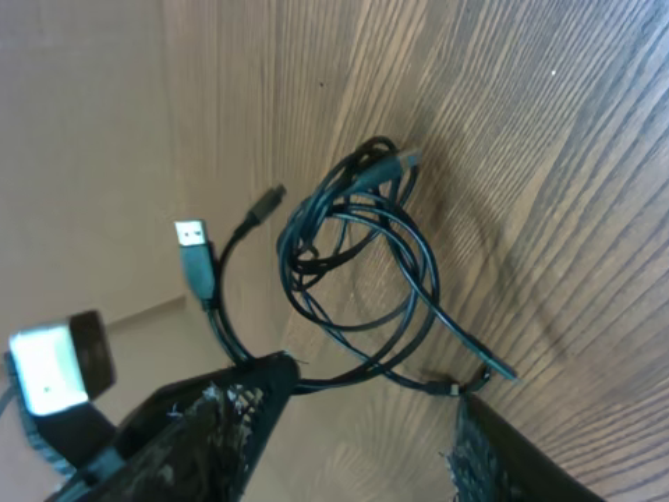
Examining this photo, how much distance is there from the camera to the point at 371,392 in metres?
0.493

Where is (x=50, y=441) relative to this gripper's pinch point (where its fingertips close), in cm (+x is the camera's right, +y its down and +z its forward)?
(-13.0, 5.1, 11.1)

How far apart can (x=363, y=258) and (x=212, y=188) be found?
1.151ft

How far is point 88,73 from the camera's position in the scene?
0.611m

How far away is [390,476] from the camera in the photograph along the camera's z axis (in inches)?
20.91

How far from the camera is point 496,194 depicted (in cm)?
26.8

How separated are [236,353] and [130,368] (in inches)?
37.60

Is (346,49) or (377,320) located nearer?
(346,49)

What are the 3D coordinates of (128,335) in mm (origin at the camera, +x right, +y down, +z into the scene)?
(-504, 207, 1127)

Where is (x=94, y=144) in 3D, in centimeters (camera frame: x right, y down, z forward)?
(-36.4, -16.2, 69.5)

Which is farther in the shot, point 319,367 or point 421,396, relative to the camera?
point 319,367

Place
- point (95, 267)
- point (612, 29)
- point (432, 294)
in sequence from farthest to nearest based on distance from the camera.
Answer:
point (95, 267) > point (432, 294) > point (612, 29)

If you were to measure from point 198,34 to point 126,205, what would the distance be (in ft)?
1.315

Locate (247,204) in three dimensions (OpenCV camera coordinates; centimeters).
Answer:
(-11.2, -6.1, 59.1)

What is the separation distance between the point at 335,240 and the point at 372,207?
148mm

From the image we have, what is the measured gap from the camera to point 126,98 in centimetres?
66.7

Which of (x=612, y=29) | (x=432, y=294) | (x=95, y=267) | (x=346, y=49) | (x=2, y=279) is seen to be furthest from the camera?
(x=95, y=267)

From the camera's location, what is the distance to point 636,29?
0.181m

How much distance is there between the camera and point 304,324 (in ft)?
1.900

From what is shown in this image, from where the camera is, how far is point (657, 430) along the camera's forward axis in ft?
0.777

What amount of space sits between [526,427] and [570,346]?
8.9 cm

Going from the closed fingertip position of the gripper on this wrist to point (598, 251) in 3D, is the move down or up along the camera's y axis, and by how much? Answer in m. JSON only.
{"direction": "up", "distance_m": 0.034}

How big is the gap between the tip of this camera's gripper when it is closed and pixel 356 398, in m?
0.460

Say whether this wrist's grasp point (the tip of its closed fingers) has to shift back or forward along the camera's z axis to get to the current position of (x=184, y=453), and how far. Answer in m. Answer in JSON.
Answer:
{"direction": "back", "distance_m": 0.027}

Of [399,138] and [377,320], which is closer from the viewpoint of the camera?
[399,138]

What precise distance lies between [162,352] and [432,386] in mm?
906

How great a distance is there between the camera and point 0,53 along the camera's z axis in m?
0.541
